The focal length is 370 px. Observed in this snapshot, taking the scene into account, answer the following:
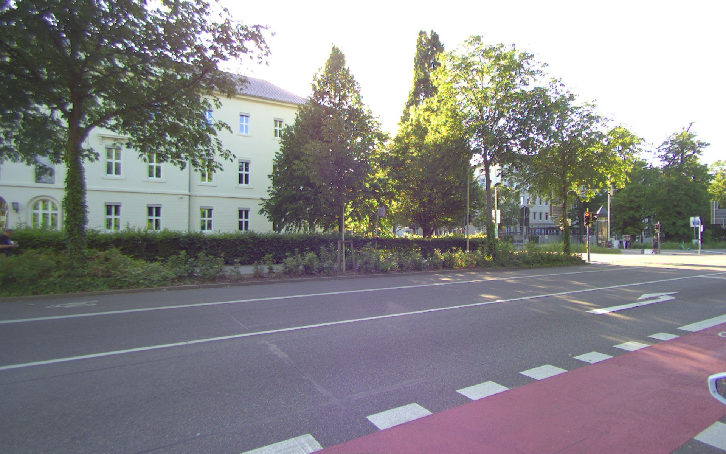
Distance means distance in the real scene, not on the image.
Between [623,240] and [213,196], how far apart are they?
53.8m

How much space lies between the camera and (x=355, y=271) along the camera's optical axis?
47.2 feet

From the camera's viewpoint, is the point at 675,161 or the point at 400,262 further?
the point at 675,161

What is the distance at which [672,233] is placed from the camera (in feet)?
172

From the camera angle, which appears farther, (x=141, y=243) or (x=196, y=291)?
(x=141, y=243)

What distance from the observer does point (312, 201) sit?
2188 centimetres

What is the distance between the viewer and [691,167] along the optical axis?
5257 centimetres

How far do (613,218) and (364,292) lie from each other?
5873cm

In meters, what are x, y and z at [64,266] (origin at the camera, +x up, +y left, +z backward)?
(-0.98, 8.23, -10.18)

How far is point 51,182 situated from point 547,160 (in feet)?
106

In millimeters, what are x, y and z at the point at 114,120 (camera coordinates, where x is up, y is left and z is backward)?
(3324, 7950, -11781)

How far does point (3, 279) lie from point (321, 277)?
8.51 meters

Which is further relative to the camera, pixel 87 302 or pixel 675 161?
pixel 675 161

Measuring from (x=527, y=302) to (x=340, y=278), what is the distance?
21.4ft

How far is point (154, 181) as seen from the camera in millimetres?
28831

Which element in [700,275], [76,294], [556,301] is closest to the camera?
[556,301]

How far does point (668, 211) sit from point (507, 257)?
162 ft

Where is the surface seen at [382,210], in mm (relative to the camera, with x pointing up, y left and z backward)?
(1309, -1205, -26175)

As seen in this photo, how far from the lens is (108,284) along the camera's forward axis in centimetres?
1030

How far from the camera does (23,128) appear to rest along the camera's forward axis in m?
10.6

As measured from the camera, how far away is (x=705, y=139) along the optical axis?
5199cm

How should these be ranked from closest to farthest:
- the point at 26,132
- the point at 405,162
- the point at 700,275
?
the point at 26,132
the point at 700,275
the point at 405,162

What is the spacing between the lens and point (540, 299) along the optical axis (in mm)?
8165
